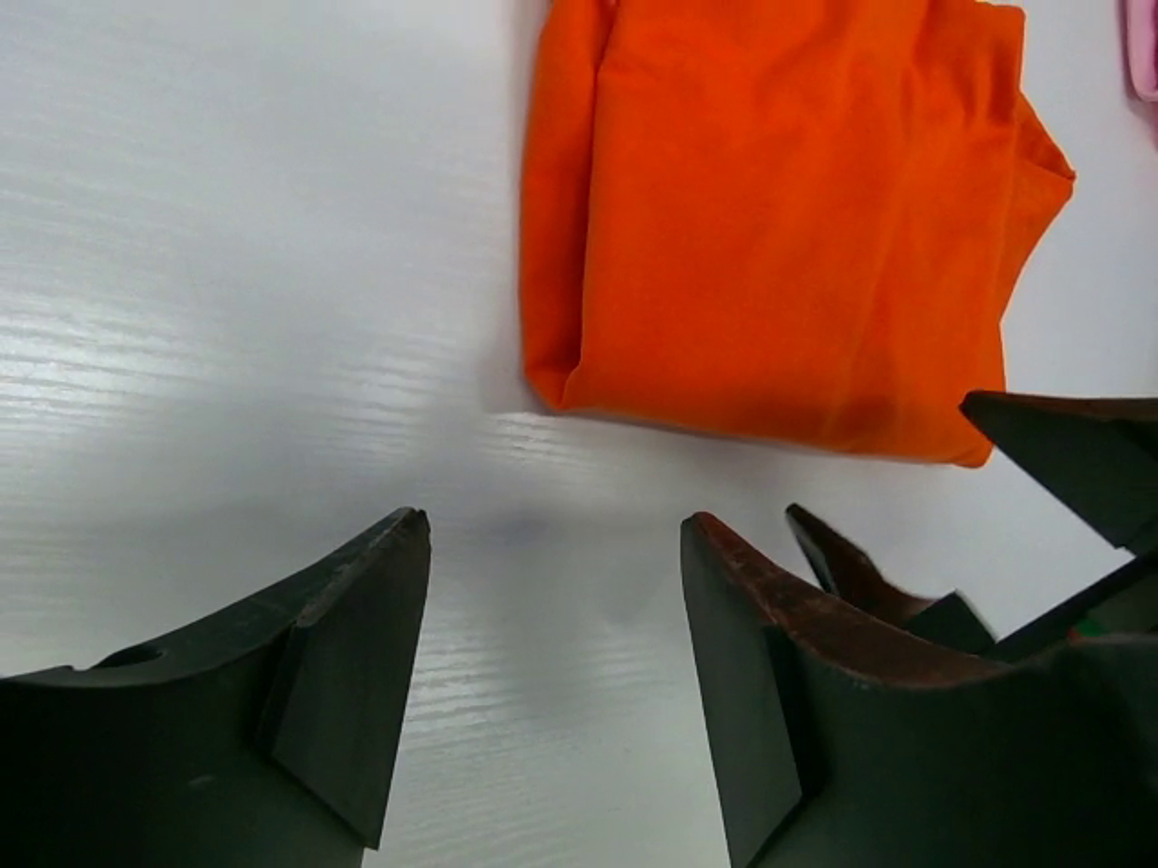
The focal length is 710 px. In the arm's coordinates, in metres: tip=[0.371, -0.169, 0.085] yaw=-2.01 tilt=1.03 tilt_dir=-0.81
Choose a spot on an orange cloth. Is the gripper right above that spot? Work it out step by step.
Orange cloth: pixel (789, 199)
Where the gripper would land: (439, 507)
Offset right in the image ≈ 0.106 m
Offset up in the image ≈ 0.101 m
Image right, in the arm's axes = (cos(yaw), sin(yaw)) = (cos(-2.01), sin(-2.01)) = (-0.425, -0.905)
Image up, in the arm's axes = (-sin(yaw), cos(yaw)) = (0.905, -0.425)
Move = offset right × image right + offset up × image up = 0.106 × (-0.425, -0.905) + 0.101 × (0.905, -0.425) = (0.046, -0.139) m
Goal = tip + move = (0.371, -0.169) + (0.046, -0.139) = (0.417, -0.308) m
Distance to move = √(0.046² + (-0.139)²) = 0.146 m
Lined up (within 0.02 m)? 0.146 ≥ 0.02, so no
